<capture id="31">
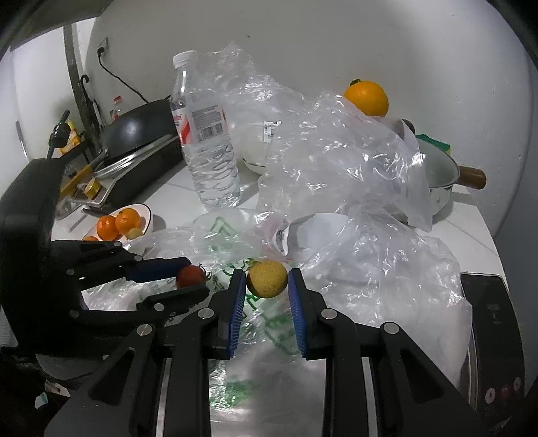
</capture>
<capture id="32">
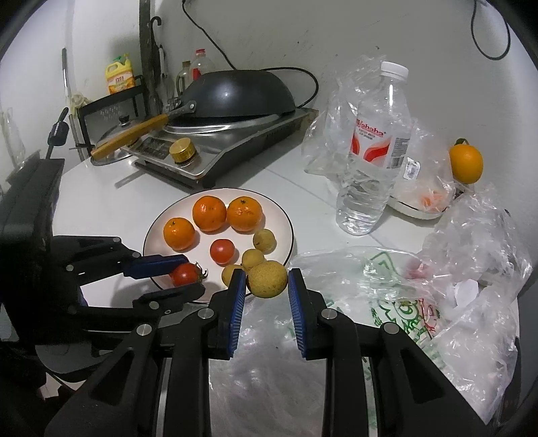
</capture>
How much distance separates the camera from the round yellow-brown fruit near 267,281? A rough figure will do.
~12 cm.
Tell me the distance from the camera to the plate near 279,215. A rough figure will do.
~26 cm.
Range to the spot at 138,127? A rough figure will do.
~33 cm.
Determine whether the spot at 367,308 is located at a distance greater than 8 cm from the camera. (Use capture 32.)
Yes.
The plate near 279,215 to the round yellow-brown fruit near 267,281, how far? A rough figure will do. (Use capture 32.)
~15 cm.
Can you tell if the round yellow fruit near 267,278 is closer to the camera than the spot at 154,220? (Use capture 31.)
Yes.
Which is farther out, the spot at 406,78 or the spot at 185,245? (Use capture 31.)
The spot at 406,78.
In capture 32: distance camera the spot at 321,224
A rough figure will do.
~29 cm.
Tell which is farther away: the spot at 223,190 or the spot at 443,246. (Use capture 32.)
The spot at 223,190.
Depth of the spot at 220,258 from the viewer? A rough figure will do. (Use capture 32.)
~22 cm.
